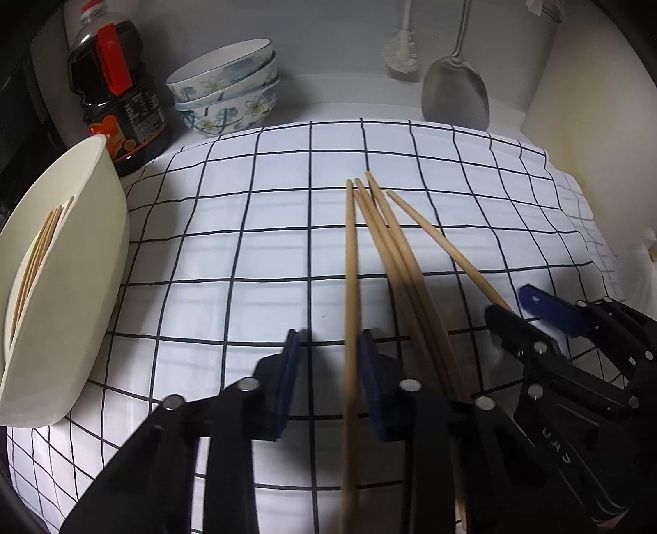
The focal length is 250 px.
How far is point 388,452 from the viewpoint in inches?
3.90

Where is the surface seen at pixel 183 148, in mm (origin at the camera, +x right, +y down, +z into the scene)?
(-156, -136, 213)

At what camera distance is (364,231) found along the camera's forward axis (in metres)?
0.165

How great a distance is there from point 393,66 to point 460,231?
242 mm

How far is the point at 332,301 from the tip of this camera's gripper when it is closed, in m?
0.022

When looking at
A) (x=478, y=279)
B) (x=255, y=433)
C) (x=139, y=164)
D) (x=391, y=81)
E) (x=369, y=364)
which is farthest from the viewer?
(x=391, y=81)

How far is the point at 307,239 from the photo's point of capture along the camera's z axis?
162mm

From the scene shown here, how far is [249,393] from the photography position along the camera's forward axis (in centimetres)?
7.1

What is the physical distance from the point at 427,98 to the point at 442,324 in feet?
0.791

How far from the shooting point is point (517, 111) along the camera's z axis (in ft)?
0.883

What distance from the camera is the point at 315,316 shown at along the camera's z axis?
13.6 cm

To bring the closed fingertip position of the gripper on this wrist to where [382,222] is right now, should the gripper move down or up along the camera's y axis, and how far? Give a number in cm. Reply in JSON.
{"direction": "up", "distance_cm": 7.0}

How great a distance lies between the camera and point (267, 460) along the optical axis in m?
0.097

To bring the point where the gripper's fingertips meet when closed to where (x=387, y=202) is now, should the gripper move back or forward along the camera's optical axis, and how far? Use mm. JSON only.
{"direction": "forward", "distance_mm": 48}

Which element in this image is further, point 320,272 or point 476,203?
point 476,203

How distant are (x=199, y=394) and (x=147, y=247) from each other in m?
0.123

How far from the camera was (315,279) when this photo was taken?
14.8 centimetres

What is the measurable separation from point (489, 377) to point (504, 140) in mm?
248

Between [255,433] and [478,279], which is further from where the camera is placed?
[478,279]

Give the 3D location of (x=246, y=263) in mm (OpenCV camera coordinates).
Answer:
(-51, -7, 153)

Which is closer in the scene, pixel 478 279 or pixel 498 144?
pixel 478 279

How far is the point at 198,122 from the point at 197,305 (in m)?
0.182

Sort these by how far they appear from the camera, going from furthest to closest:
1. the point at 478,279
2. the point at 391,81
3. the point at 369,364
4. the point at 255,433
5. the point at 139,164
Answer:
1. the point at 391,81
2. the point at 139,164
3. the point at 478,279
4. the point at 369,364
5. the point at 255,433

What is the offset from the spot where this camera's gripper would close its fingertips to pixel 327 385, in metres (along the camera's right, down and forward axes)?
(-0.001, 0.021, -0.013)

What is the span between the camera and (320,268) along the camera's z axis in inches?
5.97

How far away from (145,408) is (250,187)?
17.5 cm

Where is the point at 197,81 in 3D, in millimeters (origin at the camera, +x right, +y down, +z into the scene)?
(-113, -165, 147)
